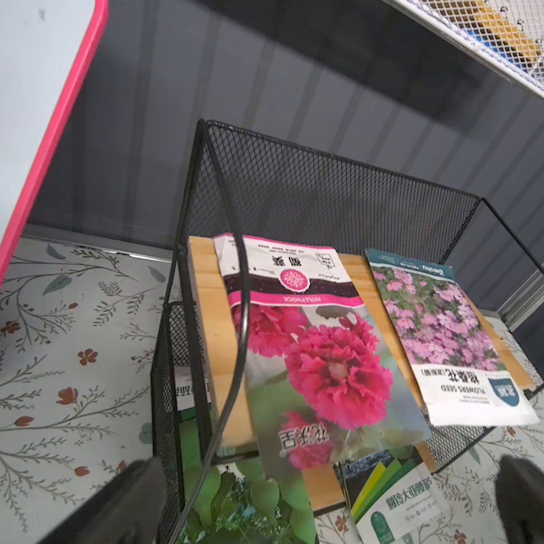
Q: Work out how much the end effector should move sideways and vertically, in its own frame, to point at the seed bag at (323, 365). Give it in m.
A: 0.001 m left and 0.063 m down
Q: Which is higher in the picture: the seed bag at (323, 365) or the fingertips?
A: the seed bag at (323, 365)
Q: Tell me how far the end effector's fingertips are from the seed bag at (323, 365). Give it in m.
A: about 0.132 m
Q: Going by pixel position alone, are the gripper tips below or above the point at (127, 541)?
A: above
